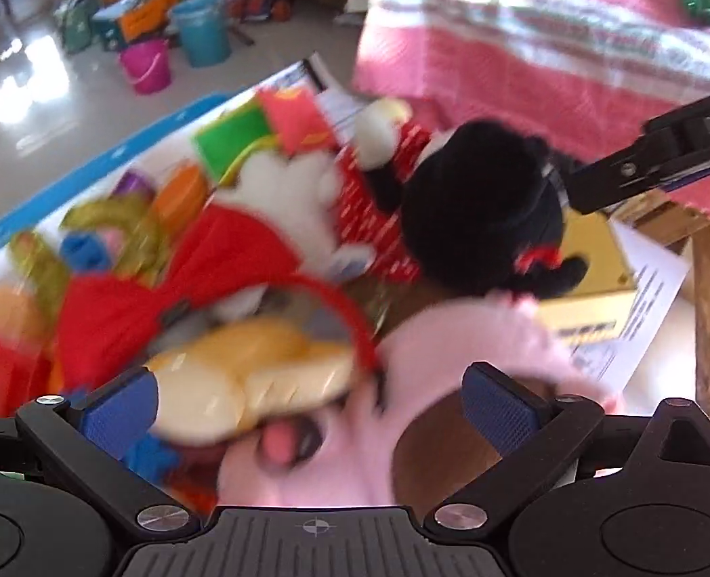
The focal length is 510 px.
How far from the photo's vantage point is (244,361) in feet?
0.71

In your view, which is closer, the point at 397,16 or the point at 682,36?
the point at 682,36

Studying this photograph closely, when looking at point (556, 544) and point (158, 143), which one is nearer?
point (556, 544)

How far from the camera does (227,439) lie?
21.1 cm

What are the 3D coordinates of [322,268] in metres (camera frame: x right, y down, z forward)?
(-0.020, -0.012, 0.313)

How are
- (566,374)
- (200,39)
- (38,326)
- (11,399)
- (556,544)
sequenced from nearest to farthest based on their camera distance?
(556,544) < (566,374) < (11,399) < (38,326) < (200,39)

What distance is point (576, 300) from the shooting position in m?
0.30

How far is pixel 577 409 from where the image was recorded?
0.307 ft

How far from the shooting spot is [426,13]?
17.20 inches

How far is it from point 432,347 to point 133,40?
2.25 meters

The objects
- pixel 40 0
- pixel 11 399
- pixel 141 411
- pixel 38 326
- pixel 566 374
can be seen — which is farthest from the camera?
pixel 40 0

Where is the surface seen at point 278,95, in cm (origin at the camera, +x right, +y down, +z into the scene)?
(-5.8, -15.0, 37.5)

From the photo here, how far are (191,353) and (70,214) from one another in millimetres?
199

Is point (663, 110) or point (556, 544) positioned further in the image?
point (663, 110)

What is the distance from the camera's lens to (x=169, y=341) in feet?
0.92

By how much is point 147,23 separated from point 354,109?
1.90 meters

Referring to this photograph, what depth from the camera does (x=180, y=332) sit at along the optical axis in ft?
0.93

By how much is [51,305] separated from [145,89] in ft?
5.25

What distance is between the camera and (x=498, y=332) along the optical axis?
224 millimetres

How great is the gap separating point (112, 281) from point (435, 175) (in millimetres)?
205

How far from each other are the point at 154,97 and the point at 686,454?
189.1cm

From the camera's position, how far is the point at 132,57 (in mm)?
1556

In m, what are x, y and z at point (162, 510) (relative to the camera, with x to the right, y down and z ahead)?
(-0.026, 0.031, 0.062)
